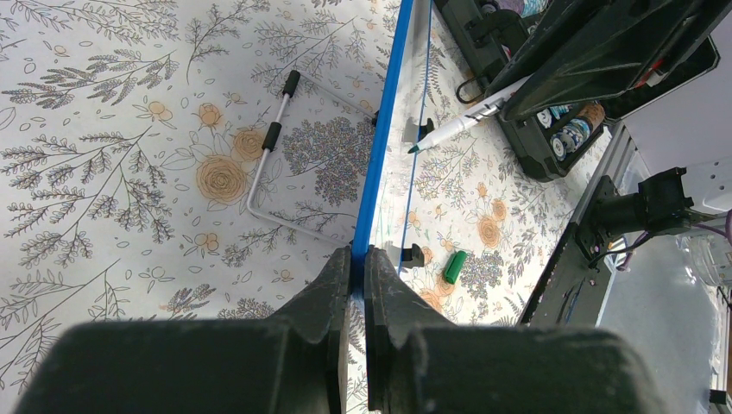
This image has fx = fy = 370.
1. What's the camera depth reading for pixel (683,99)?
737 millimeters
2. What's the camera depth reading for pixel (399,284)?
103 millimeters
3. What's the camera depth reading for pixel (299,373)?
46 millimeters
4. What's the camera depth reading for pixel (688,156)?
792 millimeters
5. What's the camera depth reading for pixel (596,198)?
641 millimeters
